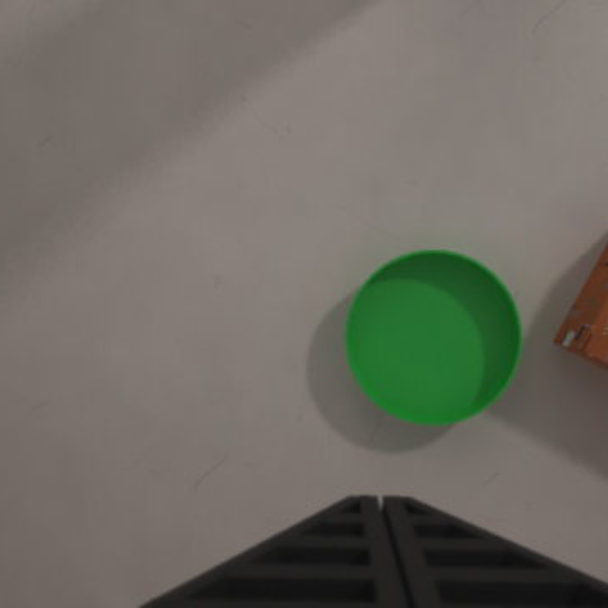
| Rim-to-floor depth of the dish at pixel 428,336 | 19 millimeters |
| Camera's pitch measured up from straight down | 7 degrees |
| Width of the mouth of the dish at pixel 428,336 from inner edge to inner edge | 85 millimeters |
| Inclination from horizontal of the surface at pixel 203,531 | 0 degrees |
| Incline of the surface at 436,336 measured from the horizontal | 0 degrees |
